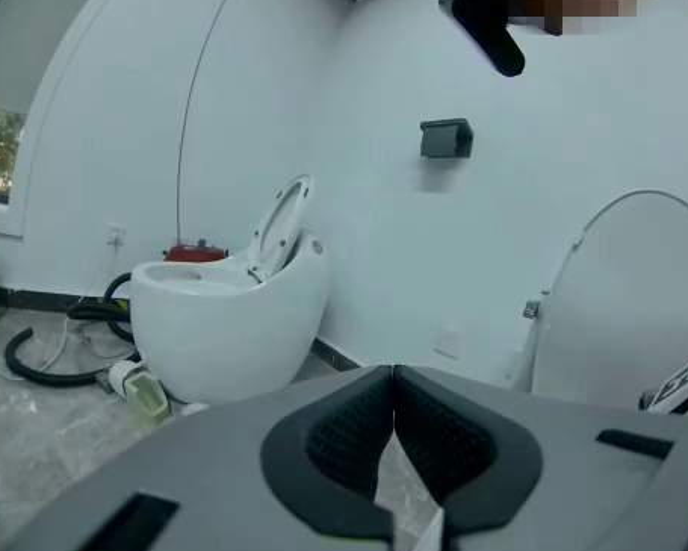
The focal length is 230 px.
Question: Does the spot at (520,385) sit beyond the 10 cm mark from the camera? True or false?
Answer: true

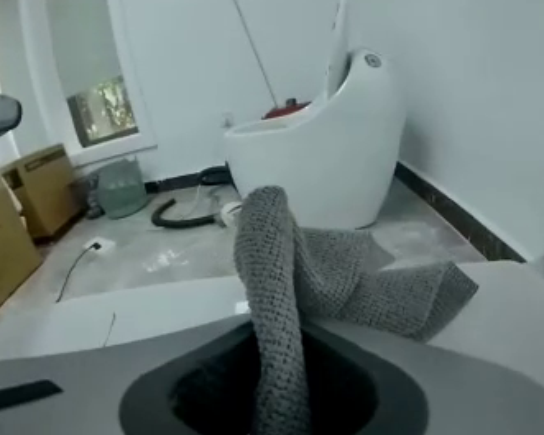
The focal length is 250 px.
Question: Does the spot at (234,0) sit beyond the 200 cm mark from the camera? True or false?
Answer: false

